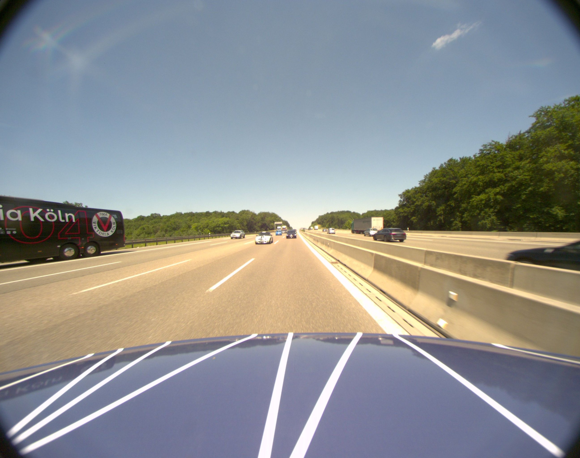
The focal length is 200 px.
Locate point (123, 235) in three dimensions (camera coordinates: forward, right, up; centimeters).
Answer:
(1656, -1362, -37)

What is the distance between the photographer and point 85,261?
41.2 feet

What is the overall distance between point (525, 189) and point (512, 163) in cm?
814

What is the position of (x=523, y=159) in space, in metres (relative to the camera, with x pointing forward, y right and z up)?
(52.53, 59.81, 18.44)

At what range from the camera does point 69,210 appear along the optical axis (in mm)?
12841

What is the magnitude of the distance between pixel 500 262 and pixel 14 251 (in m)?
23.1

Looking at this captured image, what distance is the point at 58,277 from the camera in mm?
8158

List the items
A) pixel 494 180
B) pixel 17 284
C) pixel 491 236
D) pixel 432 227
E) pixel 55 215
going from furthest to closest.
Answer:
pixel 432 227 > pixel 494 180 > pixel 491 236 > pixel 55 215 > pixel 17 284

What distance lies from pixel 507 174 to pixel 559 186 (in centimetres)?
857

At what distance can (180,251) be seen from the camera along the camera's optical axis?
1775cm

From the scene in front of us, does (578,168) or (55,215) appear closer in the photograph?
(55,215)

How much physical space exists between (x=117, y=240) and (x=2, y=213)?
251 inches

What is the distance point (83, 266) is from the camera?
10759mm

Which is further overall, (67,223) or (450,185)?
(450,185)

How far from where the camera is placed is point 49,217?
467 inches

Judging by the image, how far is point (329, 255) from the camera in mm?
11762

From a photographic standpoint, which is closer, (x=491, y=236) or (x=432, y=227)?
(x=491, y=236)

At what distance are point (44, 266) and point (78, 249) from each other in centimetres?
233

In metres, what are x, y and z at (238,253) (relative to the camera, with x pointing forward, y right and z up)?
(14.65, -3.77, -1.63)

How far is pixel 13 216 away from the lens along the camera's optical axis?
33.7 feet

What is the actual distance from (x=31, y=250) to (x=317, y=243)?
18.3 m

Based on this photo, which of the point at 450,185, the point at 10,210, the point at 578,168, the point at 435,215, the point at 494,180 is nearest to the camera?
the point at 10,210

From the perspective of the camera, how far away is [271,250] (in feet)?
53.4
